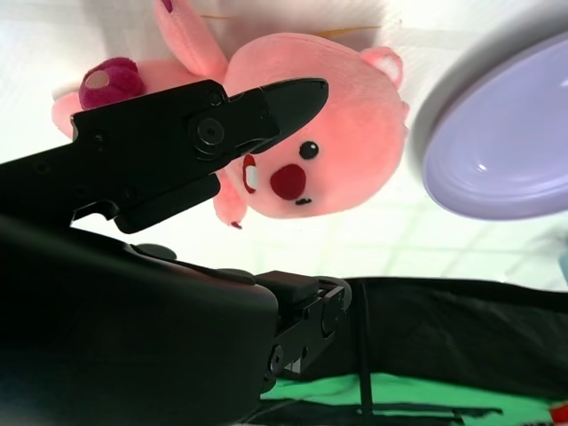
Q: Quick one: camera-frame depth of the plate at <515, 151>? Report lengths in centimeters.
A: 29.8 centimeters.
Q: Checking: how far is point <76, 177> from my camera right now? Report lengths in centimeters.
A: 7.0 centimeters.
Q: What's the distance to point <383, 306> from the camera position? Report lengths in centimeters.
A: 85.5 centimeters.
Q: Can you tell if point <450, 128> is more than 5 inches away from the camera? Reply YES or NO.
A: YES.
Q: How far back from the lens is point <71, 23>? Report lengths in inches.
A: 8.6 inches.
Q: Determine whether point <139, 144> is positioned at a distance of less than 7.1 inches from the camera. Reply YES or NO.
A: YES.
